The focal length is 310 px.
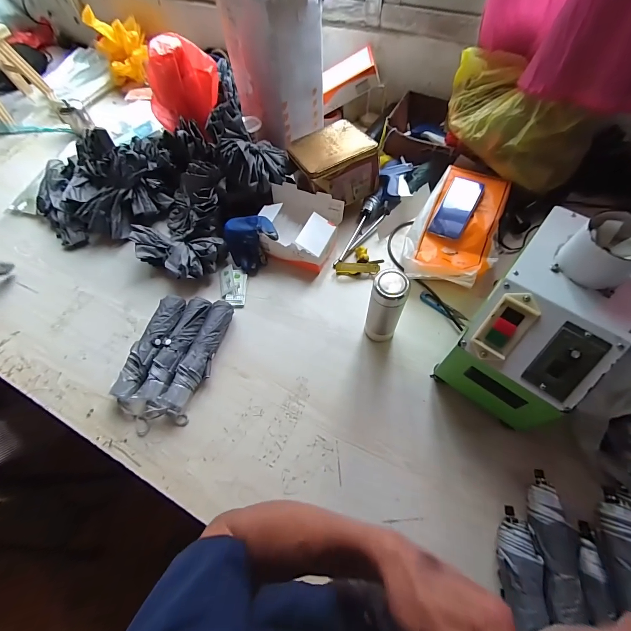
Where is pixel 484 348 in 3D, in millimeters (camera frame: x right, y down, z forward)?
(253, 49, 470)

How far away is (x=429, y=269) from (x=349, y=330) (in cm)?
22.5

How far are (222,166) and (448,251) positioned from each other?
1.894 feet

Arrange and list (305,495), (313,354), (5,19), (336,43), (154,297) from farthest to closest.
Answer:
(5,19) > (336,43) > (154,297) > (313,354) > (305,495)

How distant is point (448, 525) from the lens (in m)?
0.508

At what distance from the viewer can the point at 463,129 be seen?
2.545 feet

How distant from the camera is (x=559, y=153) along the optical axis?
2.530ft

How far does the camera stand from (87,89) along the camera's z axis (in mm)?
1110

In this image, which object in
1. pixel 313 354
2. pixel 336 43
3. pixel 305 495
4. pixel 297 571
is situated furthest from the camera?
pixel 336 43

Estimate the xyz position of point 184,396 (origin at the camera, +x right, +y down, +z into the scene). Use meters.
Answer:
(-0.265, 0.164, 0.636)

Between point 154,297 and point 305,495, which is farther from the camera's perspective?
point 154,297

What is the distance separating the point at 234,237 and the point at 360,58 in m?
0.640

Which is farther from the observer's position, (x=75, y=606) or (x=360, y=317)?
(x=75, y=606)

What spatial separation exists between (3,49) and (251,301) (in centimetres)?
123.3

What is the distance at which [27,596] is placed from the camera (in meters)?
1.387

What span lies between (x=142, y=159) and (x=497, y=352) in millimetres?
914

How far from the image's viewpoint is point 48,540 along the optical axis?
144.6cm

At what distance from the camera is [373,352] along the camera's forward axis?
67.4 cm

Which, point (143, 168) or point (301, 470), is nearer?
point (301, 470)

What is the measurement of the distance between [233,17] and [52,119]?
0.876 m

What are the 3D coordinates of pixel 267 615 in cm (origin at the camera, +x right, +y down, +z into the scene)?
(-6.2, 39.0, 40.8)

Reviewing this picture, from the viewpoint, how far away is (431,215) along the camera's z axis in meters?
0.765

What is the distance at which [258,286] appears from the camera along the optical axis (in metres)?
0.769
